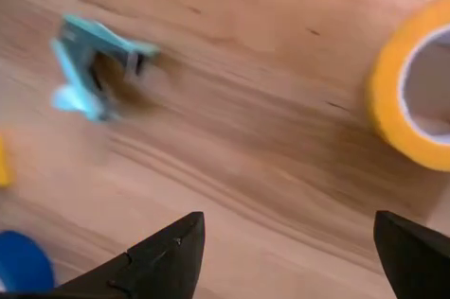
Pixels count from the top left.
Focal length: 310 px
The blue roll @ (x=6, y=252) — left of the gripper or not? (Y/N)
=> Y.
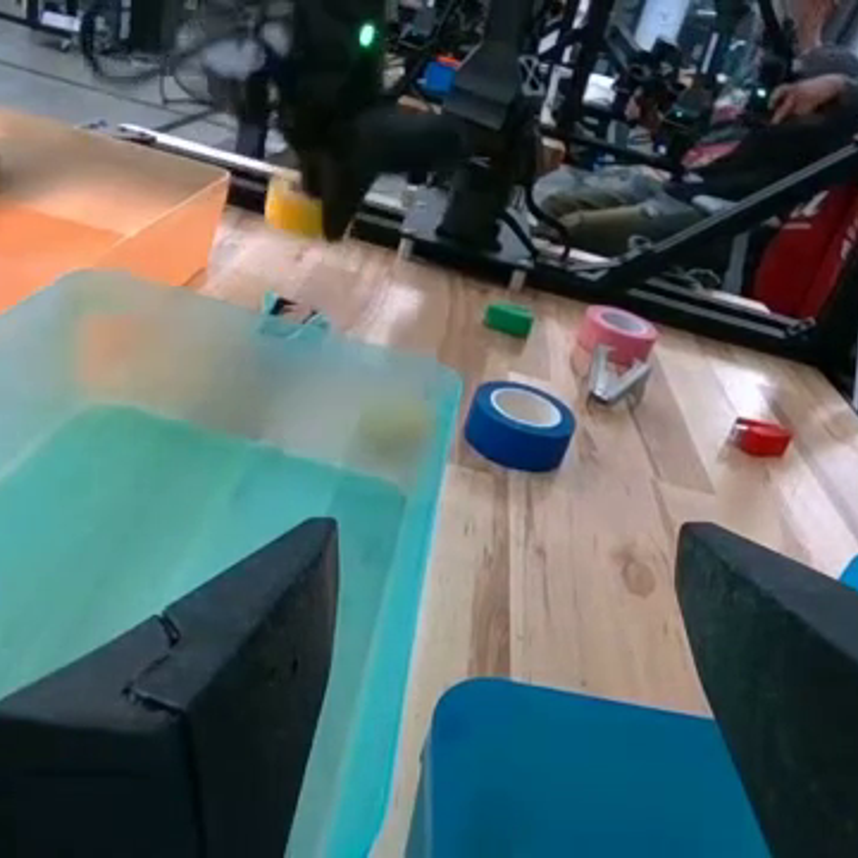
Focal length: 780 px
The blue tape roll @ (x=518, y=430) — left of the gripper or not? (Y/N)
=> N.
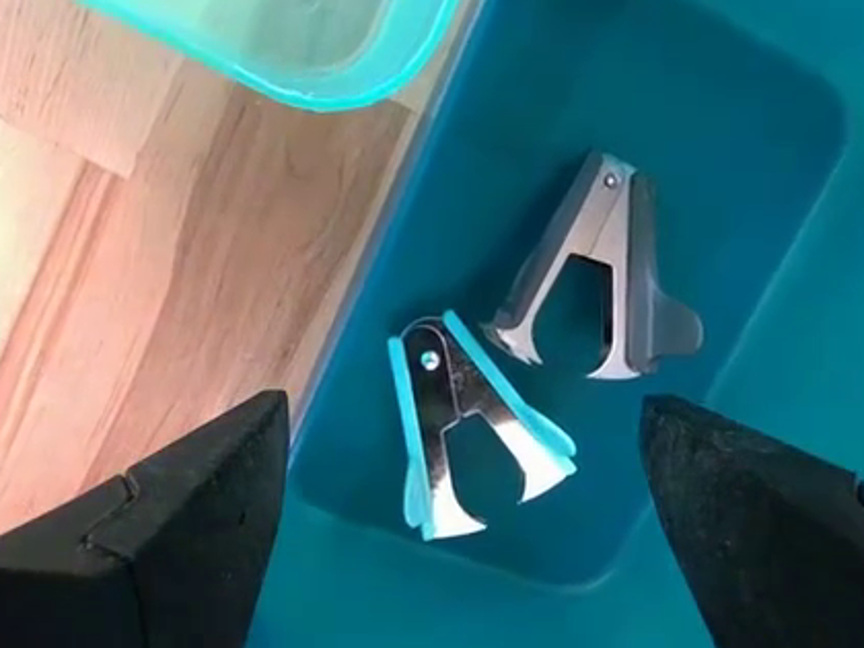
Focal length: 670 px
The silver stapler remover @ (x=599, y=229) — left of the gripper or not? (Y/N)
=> N.
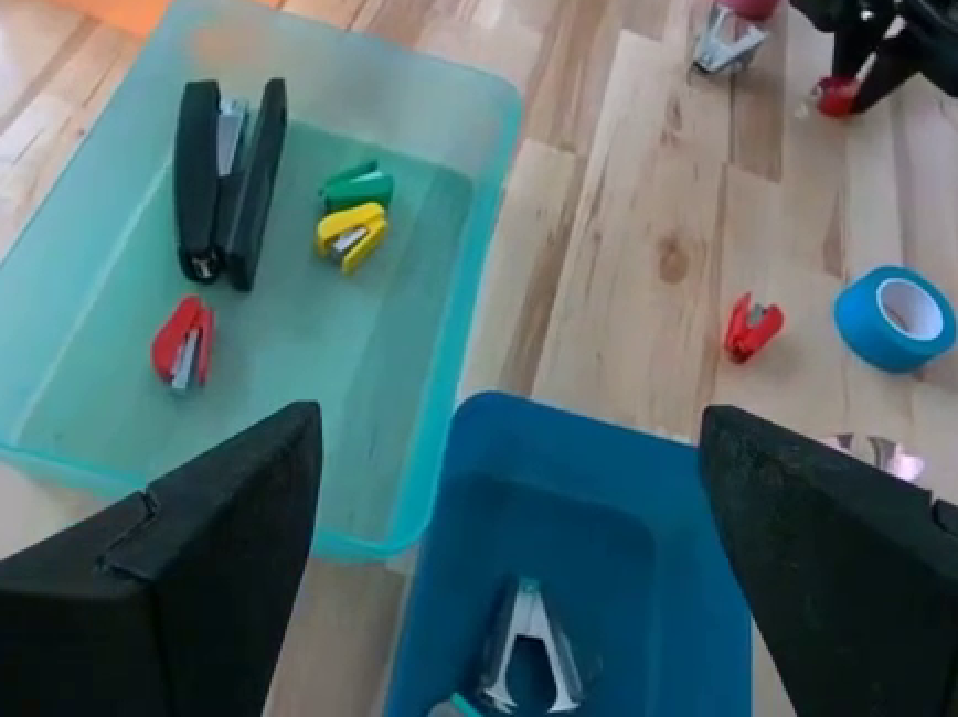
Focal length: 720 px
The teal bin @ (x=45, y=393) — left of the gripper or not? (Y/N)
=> Y.
